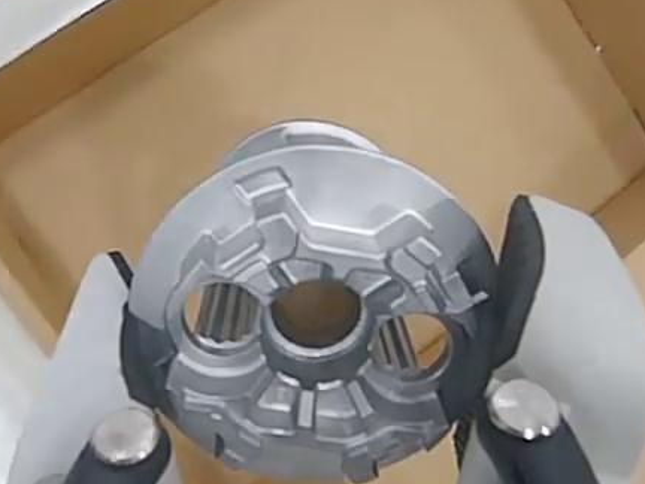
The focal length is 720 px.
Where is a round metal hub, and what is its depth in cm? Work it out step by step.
Pixel: (306, 272)
Edge pixels: (225, 464), (406, 163)
Span in the image = sqrt((406 - 225)^2 + (464 - 163)^2) = 351 px
True span ≈ 5.5 cm
Distance from the camera = focal length * true span / span in the image = 720 * 5.5 / 351 = 11.3 cm
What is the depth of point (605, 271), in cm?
10.2
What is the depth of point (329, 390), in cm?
11.4
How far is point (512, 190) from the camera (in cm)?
37.9
